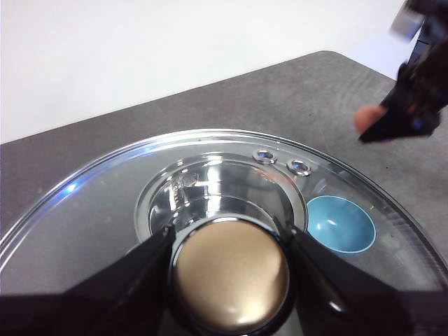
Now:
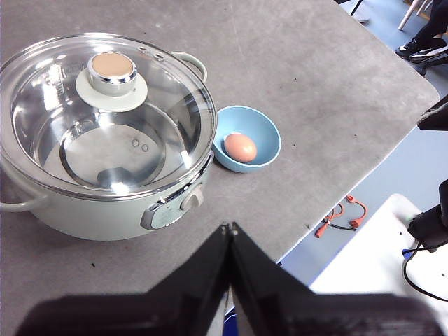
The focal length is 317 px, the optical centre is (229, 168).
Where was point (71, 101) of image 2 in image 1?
[188, 203]
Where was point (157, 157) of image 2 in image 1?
hidden
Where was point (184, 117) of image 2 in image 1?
[279, 211]
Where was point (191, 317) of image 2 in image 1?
on the gripper
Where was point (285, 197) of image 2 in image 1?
hidden
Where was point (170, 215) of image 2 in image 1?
hidden
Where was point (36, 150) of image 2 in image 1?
hidden
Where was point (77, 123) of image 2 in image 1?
[192, 220]
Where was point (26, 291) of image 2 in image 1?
out of view
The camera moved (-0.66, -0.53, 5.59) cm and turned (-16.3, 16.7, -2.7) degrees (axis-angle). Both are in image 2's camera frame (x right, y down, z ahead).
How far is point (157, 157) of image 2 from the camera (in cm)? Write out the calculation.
In image 1: hidden, so can't triangulate
Depth ≈ 45.4 cm
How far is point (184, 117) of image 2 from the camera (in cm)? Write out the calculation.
In image 1: (279, 211)
Lens distortion: small
With the camera's turn undone = (279, 211) rotated by (16.3, -16.7, 2.7) degrees = (185, 120)
Shift in y = 120 − 117 = 3 px, too small to triangulate
Depth ≈ 43.7 cm
